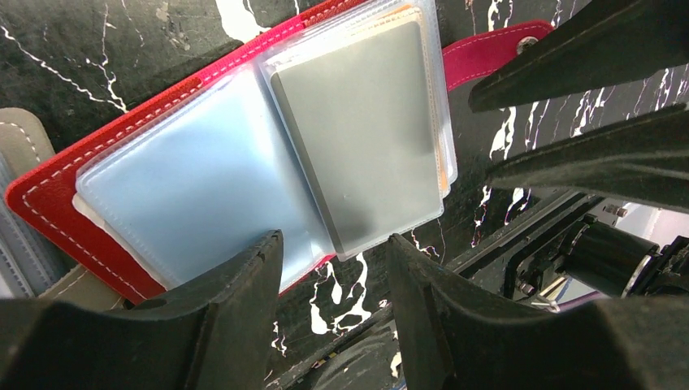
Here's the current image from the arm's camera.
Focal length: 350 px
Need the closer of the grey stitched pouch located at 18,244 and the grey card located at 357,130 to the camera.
the grey stitched pouch
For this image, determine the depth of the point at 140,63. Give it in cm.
10.4 cm
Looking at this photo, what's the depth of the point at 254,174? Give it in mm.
122 mm
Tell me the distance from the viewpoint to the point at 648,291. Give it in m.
0.287 m
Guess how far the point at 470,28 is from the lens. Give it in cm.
17.2 cm
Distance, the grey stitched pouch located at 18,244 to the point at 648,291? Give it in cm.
39.8 cm
